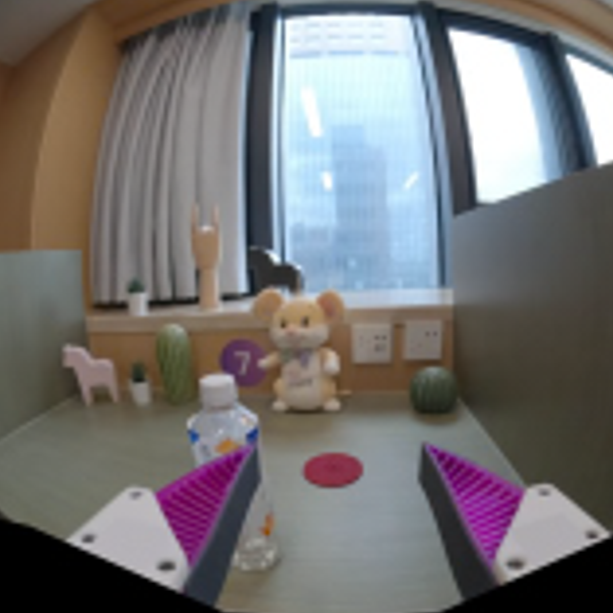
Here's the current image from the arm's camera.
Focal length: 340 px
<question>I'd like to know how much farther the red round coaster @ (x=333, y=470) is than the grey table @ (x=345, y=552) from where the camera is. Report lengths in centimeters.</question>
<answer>17.5 cm</answer>
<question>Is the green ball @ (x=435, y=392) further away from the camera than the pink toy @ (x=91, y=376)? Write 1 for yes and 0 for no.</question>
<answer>0</answer>
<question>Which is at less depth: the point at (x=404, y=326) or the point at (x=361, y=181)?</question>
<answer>The point at (x=404, y=326)</answer>
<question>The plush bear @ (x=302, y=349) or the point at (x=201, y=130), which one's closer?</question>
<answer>The plush bear @ (x=302, y=349)</answer>
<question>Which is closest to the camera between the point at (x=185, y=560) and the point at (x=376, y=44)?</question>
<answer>The point at (x=185, y=560)</answer>
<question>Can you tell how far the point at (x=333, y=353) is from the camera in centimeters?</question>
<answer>71.2 cm</answer>
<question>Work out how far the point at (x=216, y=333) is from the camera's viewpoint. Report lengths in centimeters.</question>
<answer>81.0 cm</answer>
